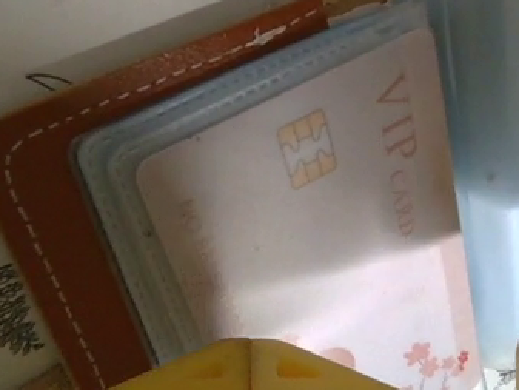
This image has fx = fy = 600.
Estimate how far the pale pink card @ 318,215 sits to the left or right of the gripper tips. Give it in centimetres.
1.1 to the right
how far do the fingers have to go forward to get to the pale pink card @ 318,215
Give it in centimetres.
1.4
